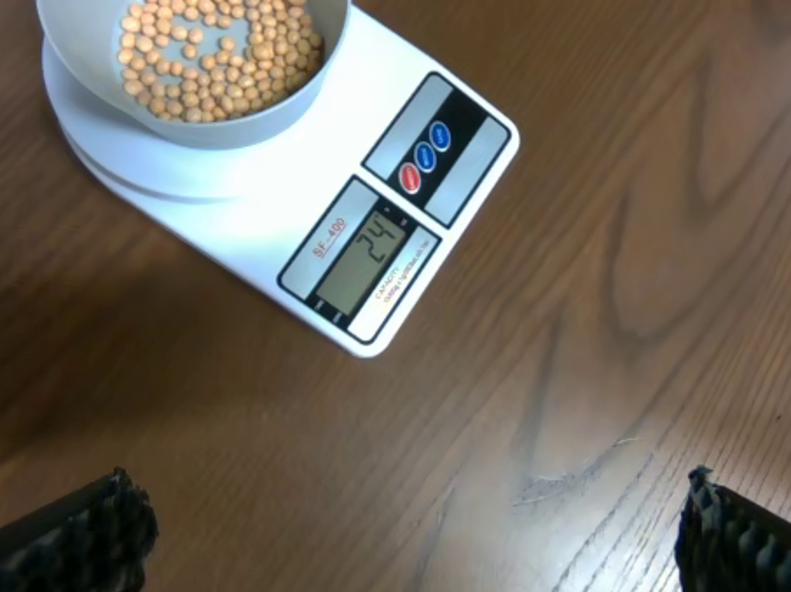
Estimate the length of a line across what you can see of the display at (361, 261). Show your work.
True size ≈ 5.0 cm
Opposite edges: (332, 303), (390, 222)
Size in pixels = sqrt((390 - 332)^2 + (303 - 222)^2) = 100 px
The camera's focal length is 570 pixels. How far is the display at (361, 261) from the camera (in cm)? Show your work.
Distance = focal length * true size / size in pixels = 570 * 5.0 / 100 = 28.5 cm
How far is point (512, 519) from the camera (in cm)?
28.6
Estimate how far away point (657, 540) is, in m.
0.295
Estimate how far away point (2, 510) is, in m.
0.254
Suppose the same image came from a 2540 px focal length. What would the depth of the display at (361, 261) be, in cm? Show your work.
Distance = focal length * true size / size in pixels = 2540 * 5.0 / 100 = 127.0 cm
